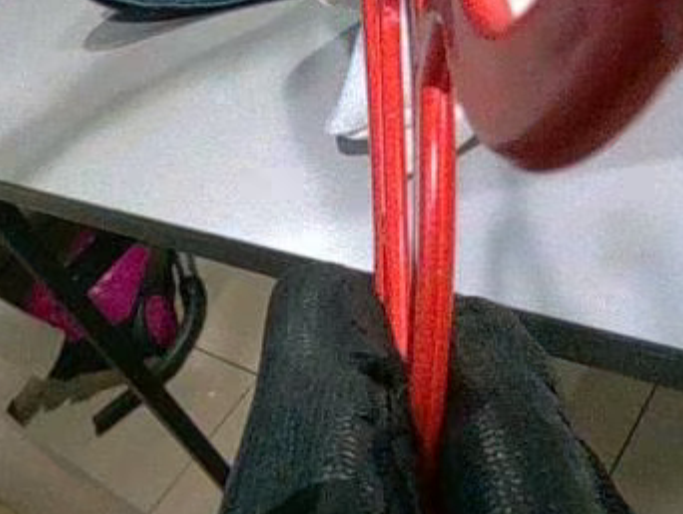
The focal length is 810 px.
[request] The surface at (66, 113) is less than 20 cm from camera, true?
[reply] No
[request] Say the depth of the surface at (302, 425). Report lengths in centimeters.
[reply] 6.2
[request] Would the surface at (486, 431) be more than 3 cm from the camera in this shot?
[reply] Yes
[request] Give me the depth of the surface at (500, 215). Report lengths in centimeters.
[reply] 23.4
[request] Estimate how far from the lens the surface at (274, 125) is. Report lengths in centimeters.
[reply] 33.3
